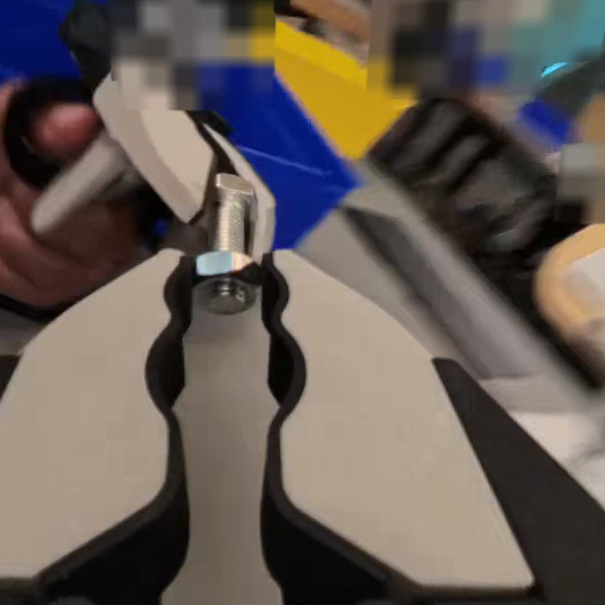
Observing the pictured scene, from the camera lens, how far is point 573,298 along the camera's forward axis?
0.440m

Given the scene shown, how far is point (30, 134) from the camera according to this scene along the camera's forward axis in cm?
18.3

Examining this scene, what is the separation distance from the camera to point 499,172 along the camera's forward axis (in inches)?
142.55

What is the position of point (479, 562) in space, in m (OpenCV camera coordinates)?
(0.019, 0.029, 0.068)

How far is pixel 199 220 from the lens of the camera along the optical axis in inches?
5.72

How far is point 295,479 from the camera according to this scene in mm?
75

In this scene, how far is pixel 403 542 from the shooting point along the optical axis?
6.9cm

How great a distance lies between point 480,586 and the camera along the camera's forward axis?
0.215 ft

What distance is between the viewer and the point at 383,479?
0.076 metres

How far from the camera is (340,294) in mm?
112
